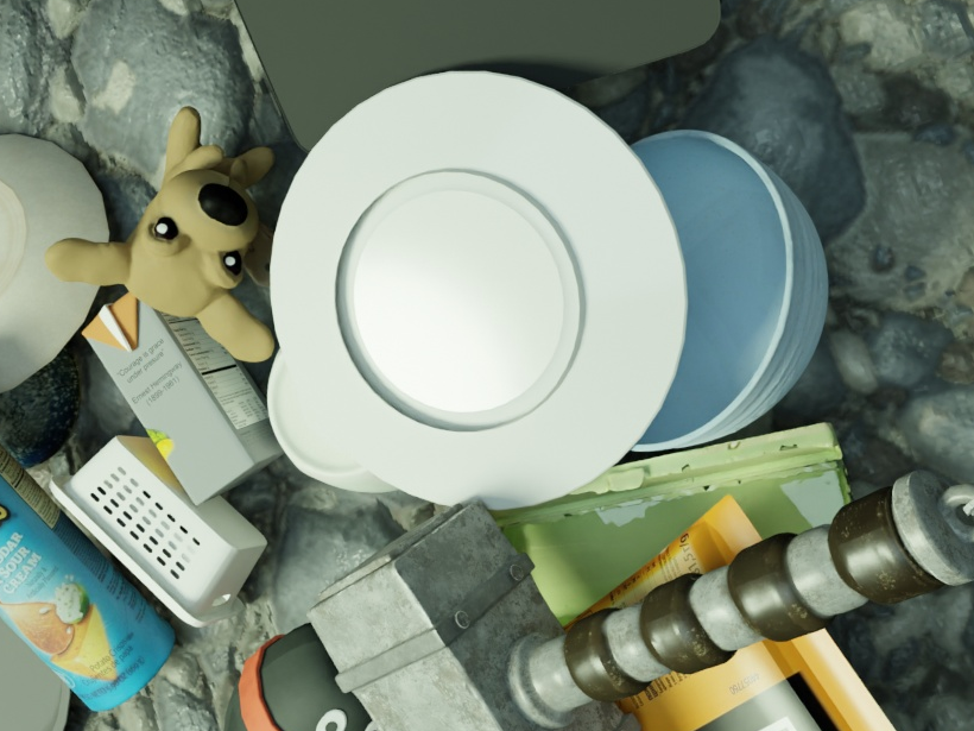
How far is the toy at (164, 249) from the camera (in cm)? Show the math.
Opposite edges: (46, 251), (274, 354)
Physical span ≈ 13.9 cm
Apparent span = √((274 - 46)² + (354 - 251)²) = 250 px
Focal length ≈ 1090 px
Depth = focal length · physical span / apparent span = 1090 · 13.9 / 250 = 60.6 cm
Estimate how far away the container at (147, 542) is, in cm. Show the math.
Opposite edges: (85, 463), (240, 608)
Physical span ≈ 12.9 cm
Apparent span = √((240 - 85)² + (608 - 463)²) = 212 px
Depth = focal length · physical span / apparent span = 1090 · 12.9 / 212 = 66.3 cm
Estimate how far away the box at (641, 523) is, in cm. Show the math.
Opposite edges: (534, 567), (842, 450)
Physical span ≈ 16.9 cm
Apparent span = √((842 - 534)² + (567 - 450)²) = 329 px
Depth = focal length · physical span / apparent span = 1090 · 16.9 / 329 = 56.0 cm
